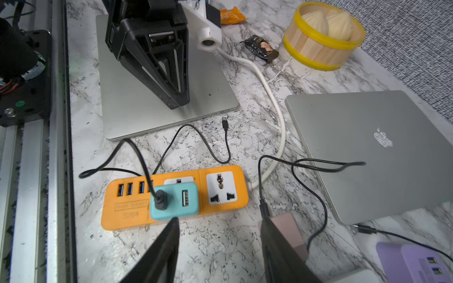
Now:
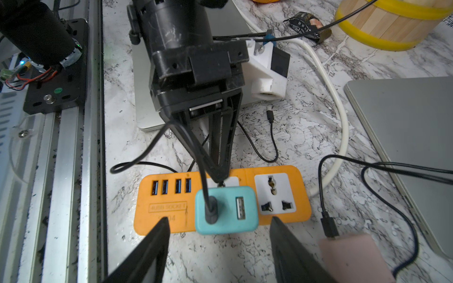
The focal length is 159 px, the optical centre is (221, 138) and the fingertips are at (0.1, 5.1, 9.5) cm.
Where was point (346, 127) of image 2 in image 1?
[284, 132]
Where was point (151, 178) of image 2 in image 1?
[117, 182]
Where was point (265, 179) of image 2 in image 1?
[215, 177]
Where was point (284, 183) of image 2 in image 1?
[230, 179]
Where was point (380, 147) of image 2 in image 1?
[306, 147]
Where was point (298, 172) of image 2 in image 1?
[240, 169]
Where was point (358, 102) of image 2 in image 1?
[293, 112]
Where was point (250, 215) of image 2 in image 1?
[192, 202]
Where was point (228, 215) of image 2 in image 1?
[175, 203]
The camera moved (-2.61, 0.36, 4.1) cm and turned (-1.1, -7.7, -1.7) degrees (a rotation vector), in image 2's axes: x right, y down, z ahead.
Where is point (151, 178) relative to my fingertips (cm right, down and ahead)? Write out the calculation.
In image 1: (117, 182)
Lens distortion: small
Corrected for the turn = (117, 182) rotated by (1.1, 7.7, 1.7) degrees = (145, 173)
Parallax in x = 145 - 151 = -6 px, too small to triangulate
Estimated depth ≈ 15.3 cm
Right of the camera ≈ -6.8 cm
Down from the camera ≈ 3.6 cm
From the fingertips = (right, down, depth) - fingertips = (-6.8, 3.6, 15.3) - (0.1, 5.1, 9.5) = (-6.9, -1.5, 5.8) cm
Between the fingers? no
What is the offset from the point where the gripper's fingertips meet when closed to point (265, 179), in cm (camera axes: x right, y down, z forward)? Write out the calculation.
In image 1: (215, 177)
Lens distortion: small
Corrected for the turn = (215, 177) rotated by (1.1, 7.7, 1.7) degrees = (235, 174)
Parallax in x = 235 - 265 = -30 px
Pixels from centre = 235 - 221 = 14 px
Depth = (focal length * move right - pixels from centre * move ahead) / parallax = (159 * (-2.61) - 14 * 4.1) / (-30) = (-414.99 - 57.4) / (-30) = -472.39 / (-30) = 15.7 cm
Right of the camera ≈ 4.4 cm
Down from the camera ≈ 3.8 cm
From the fingertips = (right, down, depth) - fingertips = (4.4, 3.8, 15.7) - (0.1, 5.1, 9.5) = (4.3, -1.3, 6.2) cm
Between the fingers? no
